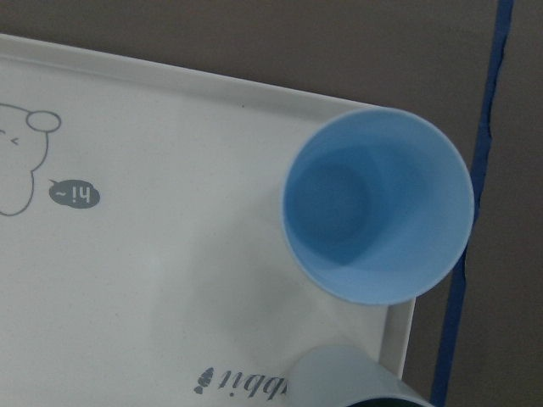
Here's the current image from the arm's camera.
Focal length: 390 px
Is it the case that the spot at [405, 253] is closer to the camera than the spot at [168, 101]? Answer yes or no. Yes.
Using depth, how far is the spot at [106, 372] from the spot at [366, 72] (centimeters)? 23.4 cm.
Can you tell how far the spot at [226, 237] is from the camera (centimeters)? 23.1 cm.
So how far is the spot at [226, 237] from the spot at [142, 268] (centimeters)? 5.2 cm.
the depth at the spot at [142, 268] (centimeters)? 22.8 cm.
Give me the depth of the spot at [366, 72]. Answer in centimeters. 23.7 cm.
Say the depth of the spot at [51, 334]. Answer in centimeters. 22.6 cm.
